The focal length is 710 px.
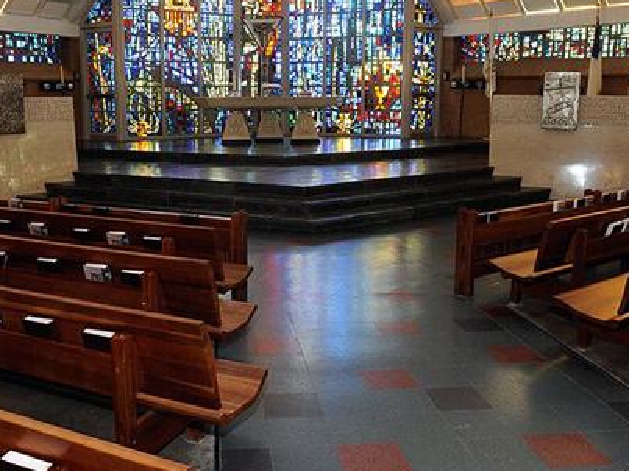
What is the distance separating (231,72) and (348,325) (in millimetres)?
13099

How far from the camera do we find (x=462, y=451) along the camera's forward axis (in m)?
3.05

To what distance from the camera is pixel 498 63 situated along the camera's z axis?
15.3m

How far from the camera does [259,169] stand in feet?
33.8

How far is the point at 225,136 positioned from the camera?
13256 millimetres

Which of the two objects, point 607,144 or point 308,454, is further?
point 607,144

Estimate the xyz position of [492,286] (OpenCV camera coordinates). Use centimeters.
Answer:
(139, 40, 576)

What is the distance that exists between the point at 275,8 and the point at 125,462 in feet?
53.1

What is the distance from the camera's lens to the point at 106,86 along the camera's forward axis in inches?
617

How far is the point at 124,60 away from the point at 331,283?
11401 millimetres

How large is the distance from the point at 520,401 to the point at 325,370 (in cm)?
100

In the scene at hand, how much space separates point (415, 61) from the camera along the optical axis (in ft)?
54.5

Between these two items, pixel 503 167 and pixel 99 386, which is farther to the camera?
pixel 503 167

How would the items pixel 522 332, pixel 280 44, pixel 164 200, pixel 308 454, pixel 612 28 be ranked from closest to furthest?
1. pixel 308 454
2. pixel 522 332
3. pixel 164 200
4. pixel 612 28
5. pixel 280 44

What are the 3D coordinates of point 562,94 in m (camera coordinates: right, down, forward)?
(3.13, -1.79, 9.34)

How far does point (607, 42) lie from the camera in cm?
1379

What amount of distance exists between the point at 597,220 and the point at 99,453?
4.11 meters

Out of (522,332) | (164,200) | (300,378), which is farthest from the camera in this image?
(164,200)

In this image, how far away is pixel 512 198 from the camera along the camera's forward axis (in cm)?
1005

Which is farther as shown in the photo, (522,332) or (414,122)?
(414,122)

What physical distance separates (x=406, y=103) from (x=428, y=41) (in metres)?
1.56

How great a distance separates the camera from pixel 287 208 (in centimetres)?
823

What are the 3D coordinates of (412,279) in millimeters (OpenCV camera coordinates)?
(795, 364, 5923)
